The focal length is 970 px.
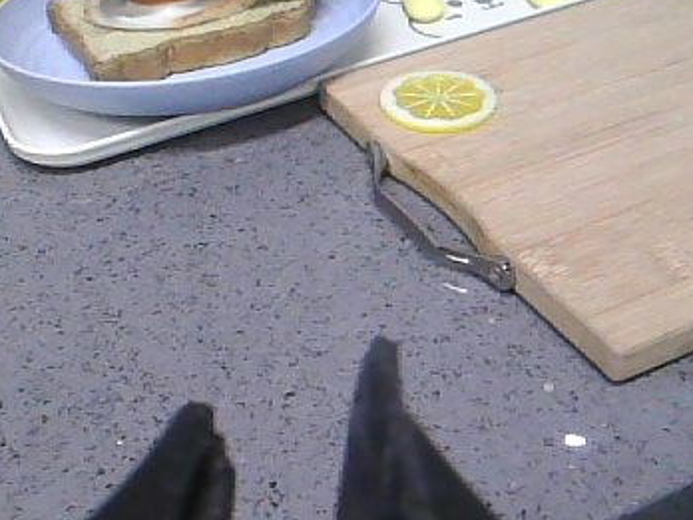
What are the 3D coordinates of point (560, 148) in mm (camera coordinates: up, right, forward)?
(52, 99, 458)

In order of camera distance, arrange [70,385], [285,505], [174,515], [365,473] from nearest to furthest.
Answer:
[174,515]
[365,473]
[285,505]
[70,385]

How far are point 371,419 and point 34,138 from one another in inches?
17.21

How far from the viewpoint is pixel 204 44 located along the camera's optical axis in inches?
20.68

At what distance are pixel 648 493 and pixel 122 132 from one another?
0.321 metres

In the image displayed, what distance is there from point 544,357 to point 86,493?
0.572ft

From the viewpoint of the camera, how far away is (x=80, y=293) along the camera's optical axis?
41.5 centimetres

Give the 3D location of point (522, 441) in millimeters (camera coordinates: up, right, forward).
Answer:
(-63, 61, 343)

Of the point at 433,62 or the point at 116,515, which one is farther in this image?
the point at 433,62

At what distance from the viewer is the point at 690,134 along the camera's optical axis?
463 mm

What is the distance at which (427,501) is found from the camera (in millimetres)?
95

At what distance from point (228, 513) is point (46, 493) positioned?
0.245 meters

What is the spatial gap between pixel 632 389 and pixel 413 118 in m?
0.178

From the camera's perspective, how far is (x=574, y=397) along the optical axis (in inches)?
14.12

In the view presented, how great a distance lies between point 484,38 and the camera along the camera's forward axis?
1.798ft

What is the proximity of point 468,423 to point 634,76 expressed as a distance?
0.241 metres

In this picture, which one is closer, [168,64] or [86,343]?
[86,343]

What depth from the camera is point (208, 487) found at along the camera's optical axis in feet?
0.332

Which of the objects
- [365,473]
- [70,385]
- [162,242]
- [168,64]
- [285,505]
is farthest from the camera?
[168,64]

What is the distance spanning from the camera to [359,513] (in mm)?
111

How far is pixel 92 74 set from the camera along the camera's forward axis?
0.515m

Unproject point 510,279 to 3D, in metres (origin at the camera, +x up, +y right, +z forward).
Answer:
(-0.008, 0.066, 0.396)

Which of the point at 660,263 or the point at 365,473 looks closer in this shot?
the point at 365,473
